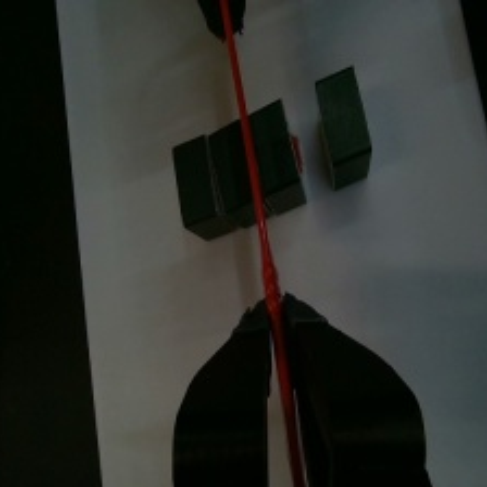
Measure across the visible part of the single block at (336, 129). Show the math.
Physical size ≈ 2.3 cm
Opposite edges: (321, 133), (365, 123)
Size in the image = √((365 - 321)² + (133 - 123)²) = 45 px
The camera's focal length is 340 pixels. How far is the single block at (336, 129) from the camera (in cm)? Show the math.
Distance = focal length × physical size / size in the image = 340 × 2.3 / 45 = 17.4 cm
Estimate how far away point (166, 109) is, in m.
0.247
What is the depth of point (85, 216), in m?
0.255
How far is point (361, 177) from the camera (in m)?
0.210
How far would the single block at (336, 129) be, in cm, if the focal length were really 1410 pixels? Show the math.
Distance = focal length × physical size / size in the image = 1410 × 2.3 / 45 = 72.1 cm
